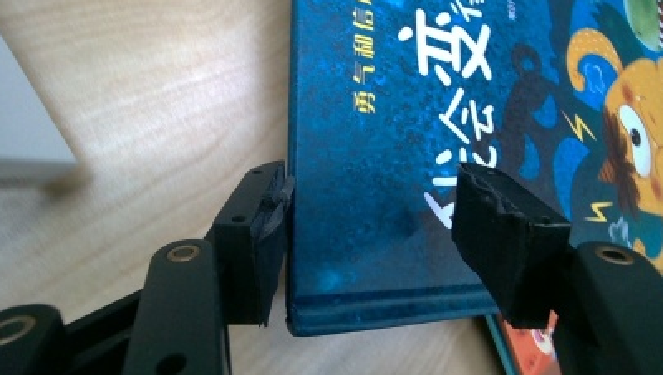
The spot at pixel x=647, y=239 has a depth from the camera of 0.168 m.
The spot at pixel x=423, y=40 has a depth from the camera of 0.129 m.
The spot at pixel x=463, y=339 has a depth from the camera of 0.151 m.
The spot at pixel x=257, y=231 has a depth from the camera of 0.073 m.
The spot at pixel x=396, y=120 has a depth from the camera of 0.116 m.
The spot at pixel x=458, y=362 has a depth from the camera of 0.148 m.
